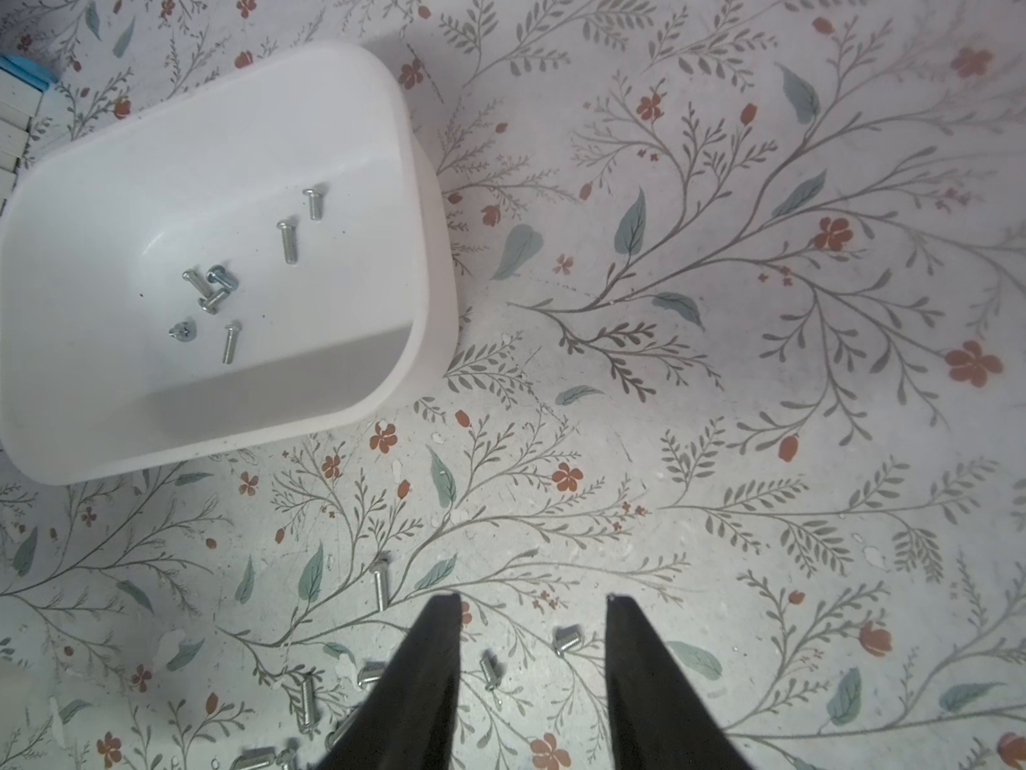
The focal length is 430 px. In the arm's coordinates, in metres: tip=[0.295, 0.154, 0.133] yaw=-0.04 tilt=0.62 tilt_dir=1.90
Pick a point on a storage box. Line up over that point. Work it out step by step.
Storage box: at (437, 267)
Going straight down, the gripper lands at: (593, 516)
Error right in the picture ≈ -0.062 m
Error up in the picture ≈ 0.105 m
Picture right, in the arm's axes = (cos(yaw), sin(yaw)) = (cos(-0.04), sin(-0.04)) = (0.999, -0.040)
Picture up, in the arm's axes = (-sin(yaw), cos(yaw)) = (0.040, 0.999)
Move = error right * picture right + error up * picture up = -0.062 * (0.999, -0.040) + 0.105 * (0.040, 0.999) = (-0.058, 0.107) m
Goal = tip + move = (0.295, 0.154) + (-0.058, 0.107) = (0.237, 0.261) m
Length of the move = sqrt((-0.058)^2 + 0.107^2) = 0.122 m
Already lined up (within 0.02 m)? 0.122 >= 0.02, so no
